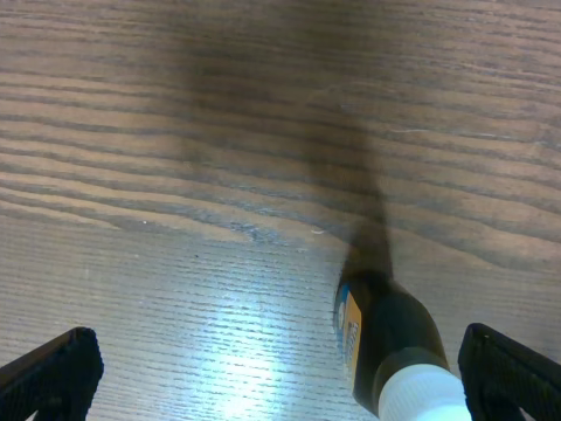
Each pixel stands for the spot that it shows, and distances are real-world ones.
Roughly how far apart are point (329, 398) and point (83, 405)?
0.165 meters

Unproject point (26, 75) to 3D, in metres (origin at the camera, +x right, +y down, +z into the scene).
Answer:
(-0.142, -0.075, 0.207)

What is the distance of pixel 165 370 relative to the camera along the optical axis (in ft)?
0.717

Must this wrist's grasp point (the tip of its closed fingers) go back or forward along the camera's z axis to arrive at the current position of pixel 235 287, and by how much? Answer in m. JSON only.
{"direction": "forward", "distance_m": 0.120}

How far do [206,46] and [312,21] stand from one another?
59 mm

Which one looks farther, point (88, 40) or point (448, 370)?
point (88, 40)

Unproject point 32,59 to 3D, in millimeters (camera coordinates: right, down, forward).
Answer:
(-138, -84, 206)

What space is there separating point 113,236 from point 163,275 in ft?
0.116

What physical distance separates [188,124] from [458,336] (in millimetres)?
194

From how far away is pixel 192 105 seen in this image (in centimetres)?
20.8

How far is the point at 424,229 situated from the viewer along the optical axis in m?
0.214

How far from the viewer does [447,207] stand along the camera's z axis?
0.213 meters

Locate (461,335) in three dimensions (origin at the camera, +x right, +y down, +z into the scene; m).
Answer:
(0.103, 0.071, 0.218)

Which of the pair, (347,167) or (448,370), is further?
(347,167)

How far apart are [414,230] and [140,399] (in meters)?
0.186

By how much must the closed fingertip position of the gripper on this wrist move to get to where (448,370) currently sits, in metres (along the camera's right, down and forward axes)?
(0.058, 0.018, 0.030)

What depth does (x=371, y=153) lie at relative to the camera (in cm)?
21.1

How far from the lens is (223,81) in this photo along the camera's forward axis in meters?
0.208

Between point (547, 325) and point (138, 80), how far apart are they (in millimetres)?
269

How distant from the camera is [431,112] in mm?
209

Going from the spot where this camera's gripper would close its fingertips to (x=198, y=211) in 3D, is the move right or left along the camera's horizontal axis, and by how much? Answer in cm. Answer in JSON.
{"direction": "left", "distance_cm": 4.3}

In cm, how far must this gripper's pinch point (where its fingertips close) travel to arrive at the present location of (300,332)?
12.8

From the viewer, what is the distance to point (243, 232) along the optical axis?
21.3cm

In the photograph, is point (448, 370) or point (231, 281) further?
point (231, 281)

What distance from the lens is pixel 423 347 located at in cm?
13.1
